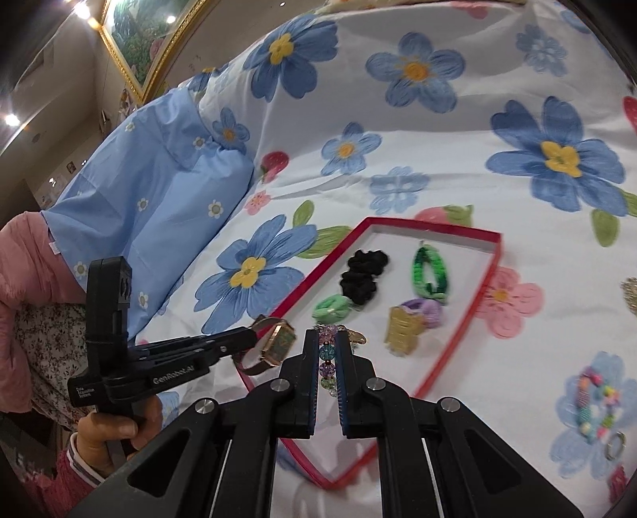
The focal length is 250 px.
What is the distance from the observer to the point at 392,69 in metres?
0.320

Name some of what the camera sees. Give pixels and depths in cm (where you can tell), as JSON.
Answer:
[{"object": "beaded bracelet", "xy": [328, 364]}, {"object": "colourful bead bracelet", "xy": [593, 402]}, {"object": "ring", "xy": [615, 452]}, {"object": "blue pillow", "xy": [159, 179], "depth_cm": 64.3}]

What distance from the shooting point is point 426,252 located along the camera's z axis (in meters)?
0.270

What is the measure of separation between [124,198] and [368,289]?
79.1 centimetres

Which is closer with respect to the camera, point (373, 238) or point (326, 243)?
point (373, 238)

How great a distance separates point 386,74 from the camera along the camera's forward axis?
33.1 centimetres

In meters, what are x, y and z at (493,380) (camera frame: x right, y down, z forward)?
(0.139, 0.087, 0.151)

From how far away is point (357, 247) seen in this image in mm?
357

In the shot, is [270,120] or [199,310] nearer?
[199,310]

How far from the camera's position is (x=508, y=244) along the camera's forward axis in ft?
0.720

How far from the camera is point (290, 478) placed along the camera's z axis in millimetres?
142

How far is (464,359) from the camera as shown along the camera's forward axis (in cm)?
17.8

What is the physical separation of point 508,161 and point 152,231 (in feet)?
2.698

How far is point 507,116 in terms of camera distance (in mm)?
269

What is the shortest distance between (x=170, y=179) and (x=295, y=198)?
48.7 cm

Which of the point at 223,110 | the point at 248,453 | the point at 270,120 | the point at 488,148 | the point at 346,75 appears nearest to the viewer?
the point at 248,453

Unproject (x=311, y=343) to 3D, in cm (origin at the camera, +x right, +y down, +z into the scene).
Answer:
(-0.6, 3.2, 11.0)

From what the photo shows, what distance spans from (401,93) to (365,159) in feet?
0.516
